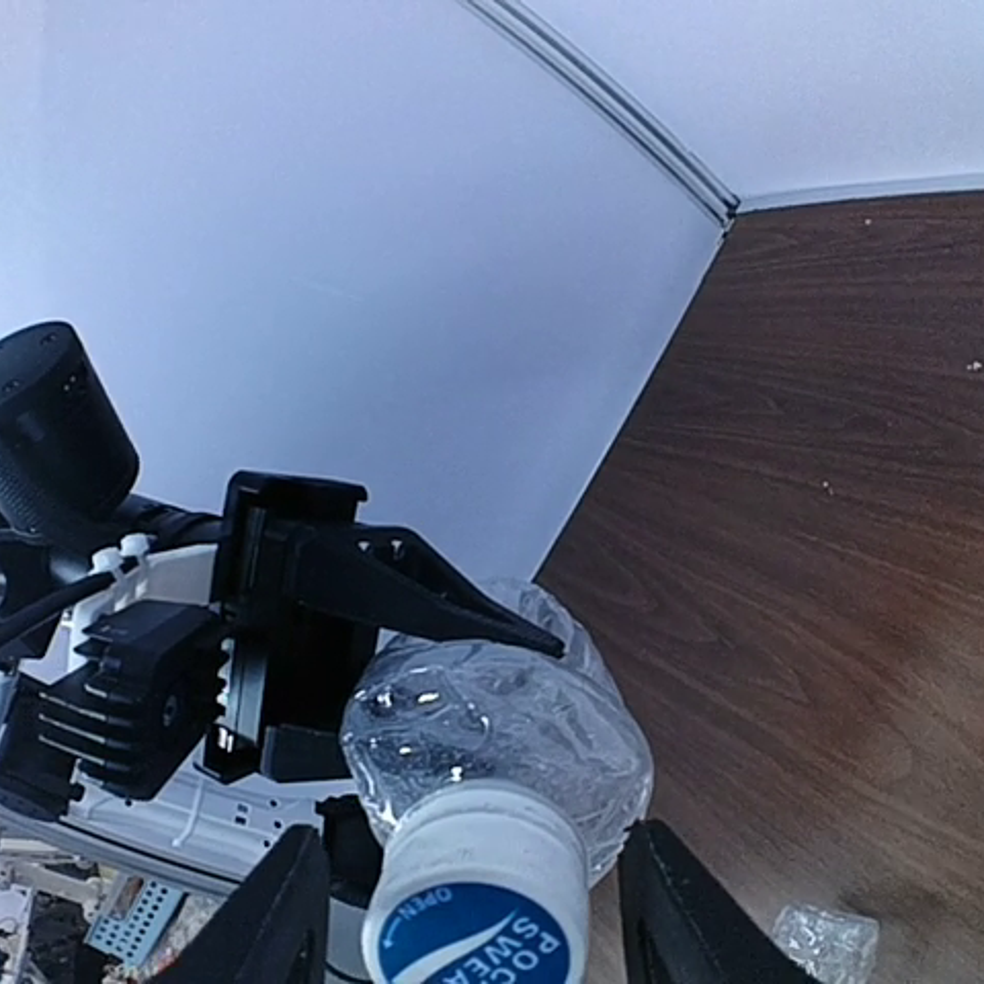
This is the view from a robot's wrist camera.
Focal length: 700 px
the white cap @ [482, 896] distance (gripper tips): 1.9 cm
